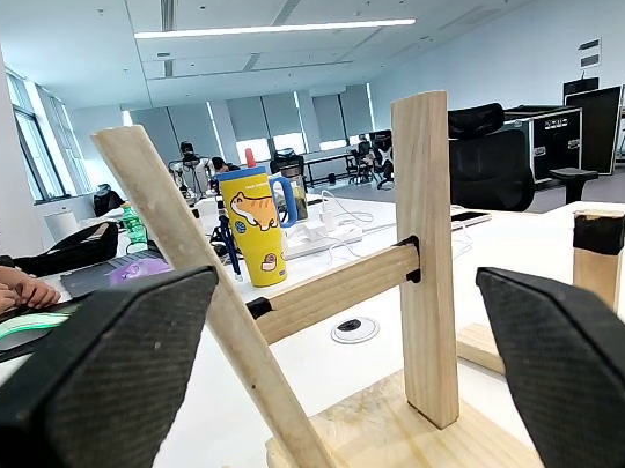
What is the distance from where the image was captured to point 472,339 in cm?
30.9

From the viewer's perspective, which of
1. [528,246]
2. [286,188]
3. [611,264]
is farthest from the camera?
[286,188]

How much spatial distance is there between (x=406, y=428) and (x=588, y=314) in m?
0.201

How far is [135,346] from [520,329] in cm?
7.6

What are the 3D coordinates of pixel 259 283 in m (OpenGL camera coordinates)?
(-0.094, -0.090, -0.634)

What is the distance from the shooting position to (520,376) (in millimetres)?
71

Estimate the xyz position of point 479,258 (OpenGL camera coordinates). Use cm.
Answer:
(26.3, -3.8, -52.9)

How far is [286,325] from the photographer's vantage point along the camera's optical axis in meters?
0.187

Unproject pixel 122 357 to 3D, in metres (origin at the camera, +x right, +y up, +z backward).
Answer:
(-0.032, -0.021, -0.062)

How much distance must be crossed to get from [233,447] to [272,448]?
0.056 metres

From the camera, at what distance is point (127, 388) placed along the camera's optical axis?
63mm

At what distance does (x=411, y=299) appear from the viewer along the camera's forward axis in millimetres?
228

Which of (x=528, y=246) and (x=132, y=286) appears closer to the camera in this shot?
(x=132, y=286)

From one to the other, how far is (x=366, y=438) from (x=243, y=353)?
0.387ft

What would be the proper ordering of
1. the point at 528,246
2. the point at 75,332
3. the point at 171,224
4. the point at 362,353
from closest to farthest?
1. the point at 75,332
2. the point at 171,224
3. the point at 362,353
4. the point at 528,246

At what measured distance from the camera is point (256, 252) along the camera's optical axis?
618 mm

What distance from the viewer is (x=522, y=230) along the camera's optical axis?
614 millimetres

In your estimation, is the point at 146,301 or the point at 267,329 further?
the point at 267,329

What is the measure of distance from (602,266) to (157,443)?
261mm

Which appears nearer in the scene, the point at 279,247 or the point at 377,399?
the point at 377,399

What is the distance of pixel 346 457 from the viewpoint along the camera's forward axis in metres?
0.211

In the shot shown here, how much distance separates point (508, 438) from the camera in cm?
19.6

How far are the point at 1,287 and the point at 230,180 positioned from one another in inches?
20.53
